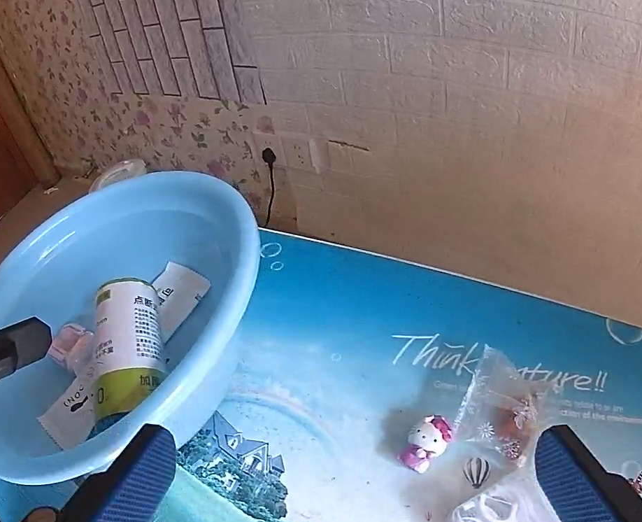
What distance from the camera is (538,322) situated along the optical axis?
0.944ft

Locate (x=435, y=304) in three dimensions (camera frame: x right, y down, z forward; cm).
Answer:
(8.7, 3.3, 31.7)

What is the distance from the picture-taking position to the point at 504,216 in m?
0.758

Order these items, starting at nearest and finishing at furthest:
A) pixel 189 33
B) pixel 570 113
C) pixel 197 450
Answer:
pixel 197 450
pixel 570 113
pixel 189 33

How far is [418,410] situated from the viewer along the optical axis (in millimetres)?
257

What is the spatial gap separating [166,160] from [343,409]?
4.082ft

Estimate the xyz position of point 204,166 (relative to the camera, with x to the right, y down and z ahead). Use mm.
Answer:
(-346, -281, 1217)

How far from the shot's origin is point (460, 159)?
0.733 m

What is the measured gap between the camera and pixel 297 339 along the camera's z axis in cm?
31.6

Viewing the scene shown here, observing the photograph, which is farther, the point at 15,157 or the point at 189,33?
the point at 15,157

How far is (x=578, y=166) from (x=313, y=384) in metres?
0.580

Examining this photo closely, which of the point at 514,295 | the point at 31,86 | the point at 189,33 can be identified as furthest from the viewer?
the point at 31,86

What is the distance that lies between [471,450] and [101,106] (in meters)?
1.532

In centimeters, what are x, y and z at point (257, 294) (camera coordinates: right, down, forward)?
(-5.4, 2.8, 35.6)

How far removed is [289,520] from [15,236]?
6.895 feet

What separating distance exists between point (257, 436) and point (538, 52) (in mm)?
610

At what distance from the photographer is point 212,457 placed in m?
0.256

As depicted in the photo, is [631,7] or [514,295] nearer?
[514,295]

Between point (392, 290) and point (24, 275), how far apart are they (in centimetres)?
31.9

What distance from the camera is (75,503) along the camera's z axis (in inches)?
2.66

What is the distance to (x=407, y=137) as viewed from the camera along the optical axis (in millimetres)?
768

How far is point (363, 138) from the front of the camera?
0.828 meters
